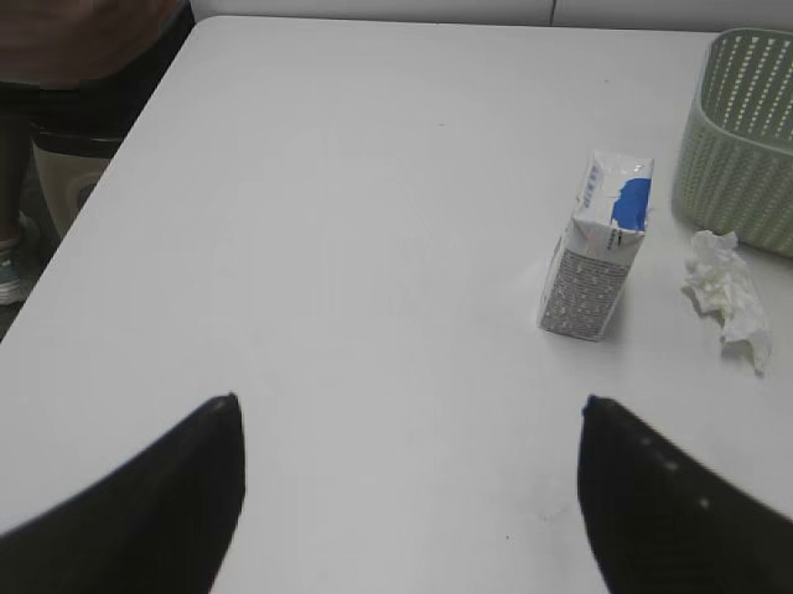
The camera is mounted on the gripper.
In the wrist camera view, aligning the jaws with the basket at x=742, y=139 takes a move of 21.1 centimetres right and 2.1 centimetres up.
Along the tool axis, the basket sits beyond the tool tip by 29.1 centimetres.
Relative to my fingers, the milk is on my right.
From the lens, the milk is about 33.6 centimetres away.
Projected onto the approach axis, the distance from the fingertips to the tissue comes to 27.2 centimetres.
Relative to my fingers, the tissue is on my right.
